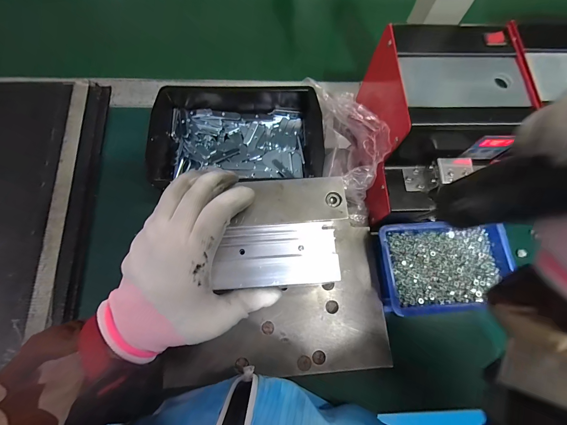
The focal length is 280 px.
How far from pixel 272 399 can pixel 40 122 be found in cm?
44.0

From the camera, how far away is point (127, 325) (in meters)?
0.195

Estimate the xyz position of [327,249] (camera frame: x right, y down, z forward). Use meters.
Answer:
(0.038, 0.031, 0.234)

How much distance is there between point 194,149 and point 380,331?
0.320 meters

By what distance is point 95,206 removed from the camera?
0.364m

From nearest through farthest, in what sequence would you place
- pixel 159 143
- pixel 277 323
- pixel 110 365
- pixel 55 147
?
pixel 110 365
pixel 277 323
pixel 159 143
pixel 55 147

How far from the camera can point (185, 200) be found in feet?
0.714

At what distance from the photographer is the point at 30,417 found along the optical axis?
17.6 cm

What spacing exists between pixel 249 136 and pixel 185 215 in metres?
0.211

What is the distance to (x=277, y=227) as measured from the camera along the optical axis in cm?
23.6

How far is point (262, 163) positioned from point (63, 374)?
286 millimetres

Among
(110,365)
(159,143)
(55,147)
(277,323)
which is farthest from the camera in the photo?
(55,147)

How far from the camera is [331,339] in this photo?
0.996 feet

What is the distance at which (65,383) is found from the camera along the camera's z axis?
18.6cm

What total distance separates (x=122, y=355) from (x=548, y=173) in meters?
0.274

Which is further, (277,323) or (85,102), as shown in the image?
(85,102)

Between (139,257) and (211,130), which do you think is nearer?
(139,257)

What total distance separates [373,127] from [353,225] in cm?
11.7

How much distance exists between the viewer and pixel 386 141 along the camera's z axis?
0.279 meters

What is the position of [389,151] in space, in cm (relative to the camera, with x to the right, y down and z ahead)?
(10.5, -6.1, 27.6)

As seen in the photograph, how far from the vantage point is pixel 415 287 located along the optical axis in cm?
31.3

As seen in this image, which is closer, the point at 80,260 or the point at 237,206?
the point at 237,206

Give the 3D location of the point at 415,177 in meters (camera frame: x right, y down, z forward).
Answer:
(0.142, -0.038, 0.297)
